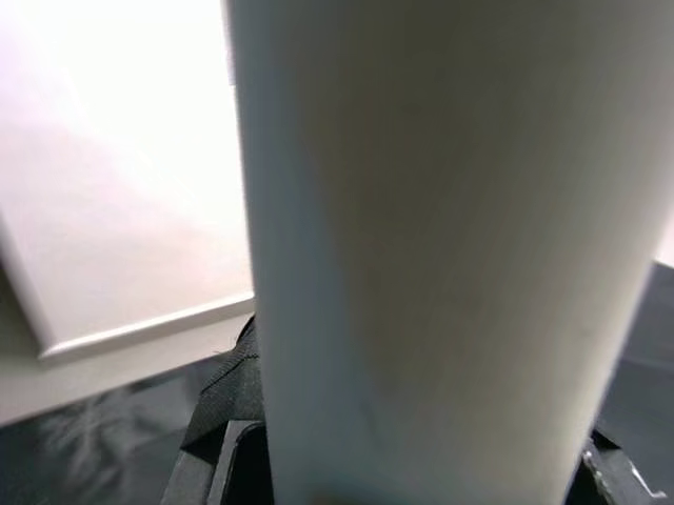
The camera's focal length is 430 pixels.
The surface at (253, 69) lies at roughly 0.043 metres from the camera.
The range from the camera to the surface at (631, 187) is 0.045 metres.
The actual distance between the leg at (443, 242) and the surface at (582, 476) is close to 0.050 metres.
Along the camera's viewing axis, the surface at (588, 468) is 0.066 metres out.
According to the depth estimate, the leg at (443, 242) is 0.045 metres from the camera.
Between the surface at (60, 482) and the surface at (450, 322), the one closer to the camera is the surface at (450, 322).
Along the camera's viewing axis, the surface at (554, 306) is 0.048 metres out.
